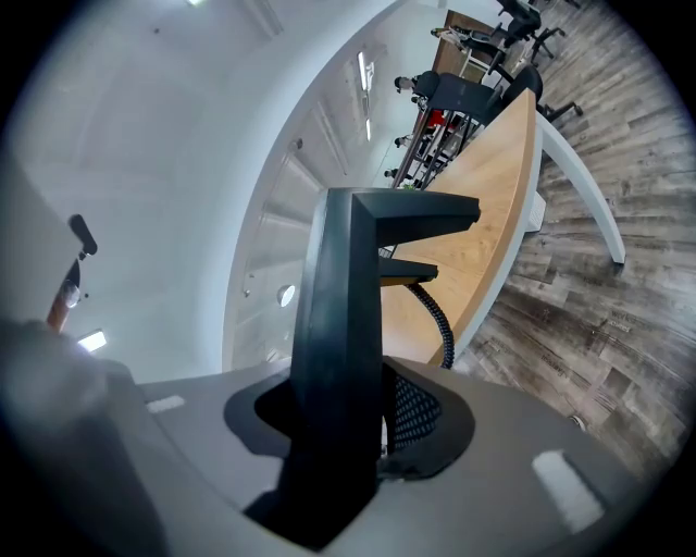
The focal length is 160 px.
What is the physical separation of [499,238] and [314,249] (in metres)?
0.296

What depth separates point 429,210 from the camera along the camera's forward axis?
0.097m

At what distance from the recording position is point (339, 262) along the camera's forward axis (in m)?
0.077

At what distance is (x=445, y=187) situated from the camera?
0.582m

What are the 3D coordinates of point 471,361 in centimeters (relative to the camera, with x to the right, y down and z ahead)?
(79.4, 56.6, 87.4)

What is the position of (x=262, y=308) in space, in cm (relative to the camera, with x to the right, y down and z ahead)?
(-258.0, 92.9, 437.7)

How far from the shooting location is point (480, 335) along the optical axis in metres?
0.913

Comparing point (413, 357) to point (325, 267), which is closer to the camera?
point (325, 267)

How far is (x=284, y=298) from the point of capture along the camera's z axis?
3332 mm

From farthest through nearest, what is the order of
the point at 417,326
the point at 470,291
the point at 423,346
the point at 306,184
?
the point at 306,184
the point at 417,326
the point at 423,346
the point at 470,291

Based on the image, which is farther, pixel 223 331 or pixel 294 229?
pixel 294 229

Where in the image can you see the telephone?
(348, 326)

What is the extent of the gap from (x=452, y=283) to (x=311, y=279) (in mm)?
323

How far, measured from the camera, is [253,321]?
4132 mm

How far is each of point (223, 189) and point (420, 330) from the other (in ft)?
6.671

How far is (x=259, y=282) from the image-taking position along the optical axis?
154.47 inches

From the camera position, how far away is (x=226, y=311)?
164.0 cm

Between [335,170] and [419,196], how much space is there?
21.988 feet
